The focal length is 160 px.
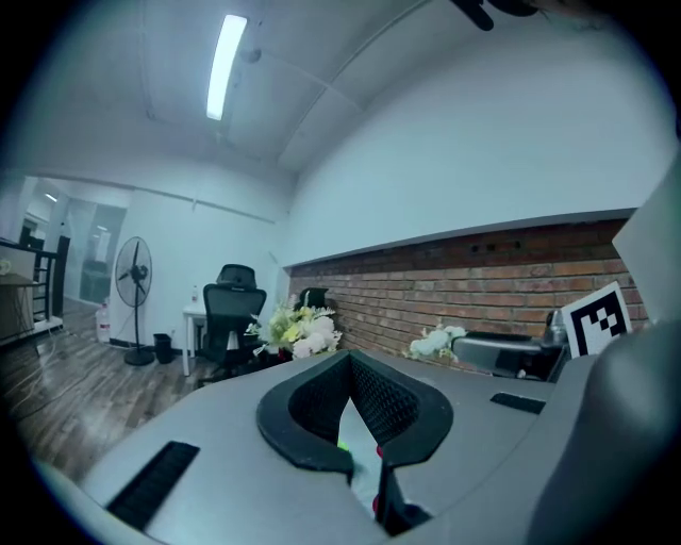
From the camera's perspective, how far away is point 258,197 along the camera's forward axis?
89.41 inches

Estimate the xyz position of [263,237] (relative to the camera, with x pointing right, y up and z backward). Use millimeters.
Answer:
(-1306, 525, -2342)

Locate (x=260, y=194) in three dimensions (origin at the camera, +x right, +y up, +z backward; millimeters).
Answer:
(-1403, 1253, -2294)

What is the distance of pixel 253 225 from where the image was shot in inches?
88.39

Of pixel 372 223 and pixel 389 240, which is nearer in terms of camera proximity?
pixel 389 240

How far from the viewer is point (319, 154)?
2.026 metres

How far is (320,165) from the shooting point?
1906mm

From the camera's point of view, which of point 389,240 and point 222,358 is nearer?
point 389,240

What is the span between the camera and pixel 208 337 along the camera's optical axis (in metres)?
1.028

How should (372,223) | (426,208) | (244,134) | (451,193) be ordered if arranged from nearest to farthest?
1. (451,193)
2. (426,208)
3. (372,223)
4. (244,134)

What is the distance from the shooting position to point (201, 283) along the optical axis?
1.759 m

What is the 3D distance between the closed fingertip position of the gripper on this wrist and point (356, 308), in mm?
1109

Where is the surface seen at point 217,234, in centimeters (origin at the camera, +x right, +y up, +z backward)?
(-184.3, 52.3, -191.9)

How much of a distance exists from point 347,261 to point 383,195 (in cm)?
62.0

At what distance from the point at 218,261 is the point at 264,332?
222.8cm

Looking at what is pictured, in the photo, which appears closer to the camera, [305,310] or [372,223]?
[305,310]

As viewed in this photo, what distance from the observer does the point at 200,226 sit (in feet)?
5.788

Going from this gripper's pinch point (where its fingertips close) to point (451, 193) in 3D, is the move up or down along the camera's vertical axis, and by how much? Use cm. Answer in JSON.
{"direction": "up", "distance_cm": 41.4}

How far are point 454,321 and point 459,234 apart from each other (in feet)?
1.341

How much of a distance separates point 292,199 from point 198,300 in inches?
85.45

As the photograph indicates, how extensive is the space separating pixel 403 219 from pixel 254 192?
248.6 cm

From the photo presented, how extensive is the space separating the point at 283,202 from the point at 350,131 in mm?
1610

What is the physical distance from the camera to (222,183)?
192.3 cm

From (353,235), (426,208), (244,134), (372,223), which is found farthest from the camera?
(244,134)

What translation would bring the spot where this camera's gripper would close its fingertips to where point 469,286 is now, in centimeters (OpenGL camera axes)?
(55.9, -1.9, -52.7)

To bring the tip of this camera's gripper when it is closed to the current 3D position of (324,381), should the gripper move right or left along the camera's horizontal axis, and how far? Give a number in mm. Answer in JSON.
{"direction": "left", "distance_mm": 21}

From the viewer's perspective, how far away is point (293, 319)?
1.346 feet
